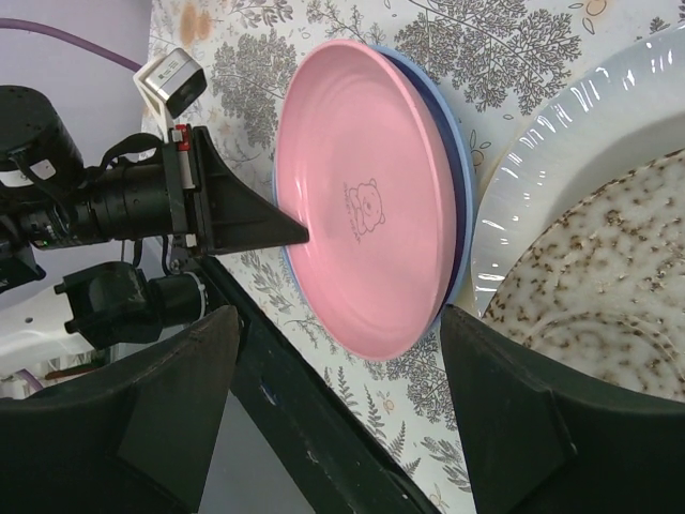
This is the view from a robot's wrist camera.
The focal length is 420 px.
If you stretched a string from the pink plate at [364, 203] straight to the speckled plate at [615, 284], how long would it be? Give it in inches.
6.5 inches
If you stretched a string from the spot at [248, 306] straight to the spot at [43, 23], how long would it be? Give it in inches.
17.6 inches
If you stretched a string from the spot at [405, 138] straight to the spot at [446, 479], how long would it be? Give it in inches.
9.2 inches
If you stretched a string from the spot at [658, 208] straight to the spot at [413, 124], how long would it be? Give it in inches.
5.3 inches
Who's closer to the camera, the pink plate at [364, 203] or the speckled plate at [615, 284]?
the speckled plate
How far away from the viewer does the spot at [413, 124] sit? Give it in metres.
0.251 metres
